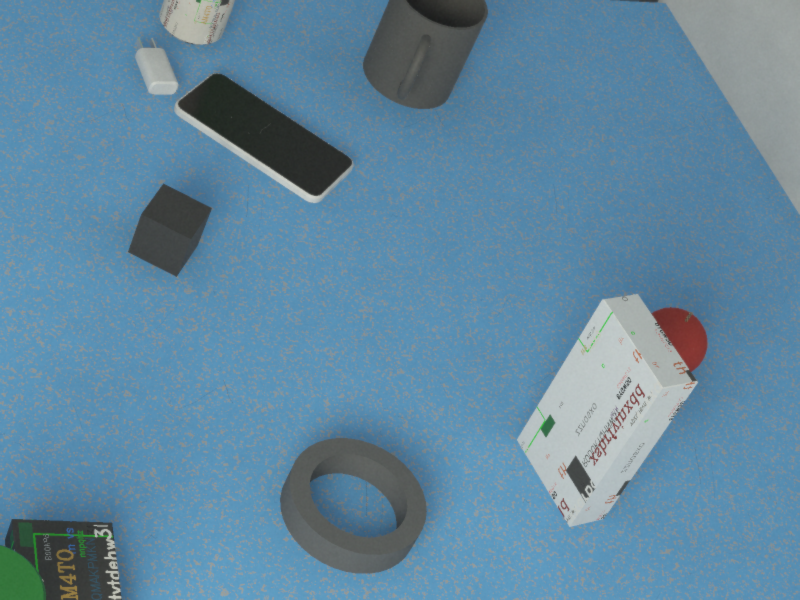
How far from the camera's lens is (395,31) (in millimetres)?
1742

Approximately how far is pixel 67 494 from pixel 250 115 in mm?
464

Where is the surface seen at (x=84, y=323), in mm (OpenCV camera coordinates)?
(-242, 18, 1460)

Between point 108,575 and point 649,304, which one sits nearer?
point 108,575

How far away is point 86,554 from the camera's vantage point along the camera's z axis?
1.284 m

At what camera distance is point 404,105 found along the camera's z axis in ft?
5.844

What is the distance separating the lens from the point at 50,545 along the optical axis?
1279mm

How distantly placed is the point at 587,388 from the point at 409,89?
1.320ft

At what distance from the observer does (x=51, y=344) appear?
143.4 centimetres

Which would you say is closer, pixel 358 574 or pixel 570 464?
pixel 358 574

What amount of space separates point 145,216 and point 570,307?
1.294ft

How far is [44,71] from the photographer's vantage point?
1.642m

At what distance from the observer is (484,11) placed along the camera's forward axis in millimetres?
1758

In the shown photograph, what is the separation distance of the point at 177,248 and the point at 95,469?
0.219 metres

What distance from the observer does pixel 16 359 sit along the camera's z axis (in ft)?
4.635

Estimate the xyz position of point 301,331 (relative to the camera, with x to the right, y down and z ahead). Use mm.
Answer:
(-79, 25, 1534)

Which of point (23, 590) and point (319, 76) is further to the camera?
point (319, 76)
